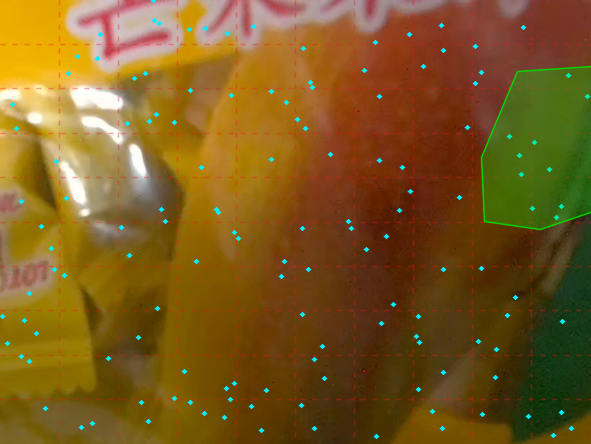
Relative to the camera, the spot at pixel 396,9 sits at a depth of 6 cm.
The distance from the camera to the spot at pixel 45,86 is 6 cm.
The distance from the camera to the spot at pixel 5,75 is 5 cm.
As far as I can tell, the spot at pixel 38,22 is 6 cm from the camera.
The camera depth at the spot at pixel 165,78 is 6 cm.
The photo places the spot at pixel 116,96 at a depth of 6 cm.
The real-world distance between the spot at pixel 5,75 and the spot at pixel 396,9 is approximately 4 cm.
